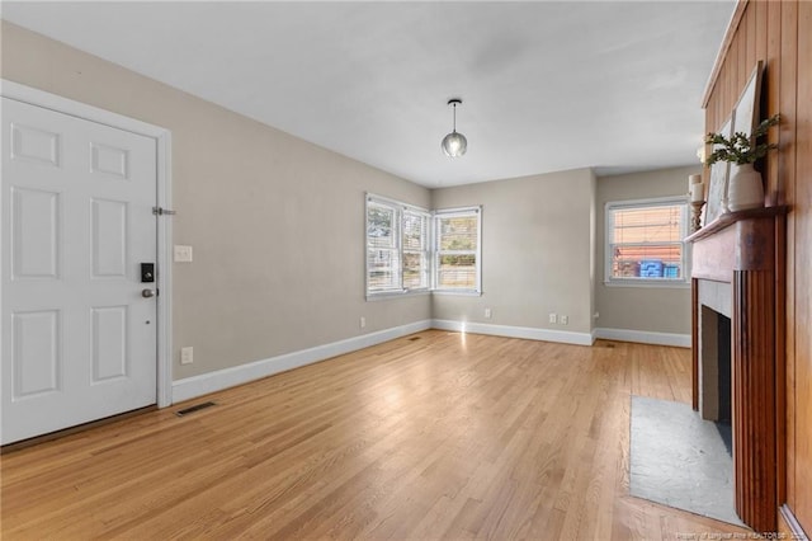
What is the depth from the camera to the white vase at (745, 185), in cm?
148.8
